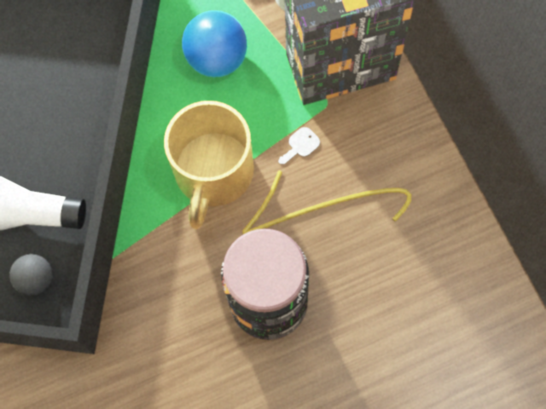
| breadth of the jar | 7 centimeters |
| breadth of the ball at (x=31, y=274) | 4 centimeters |
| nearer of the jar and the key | The jar |
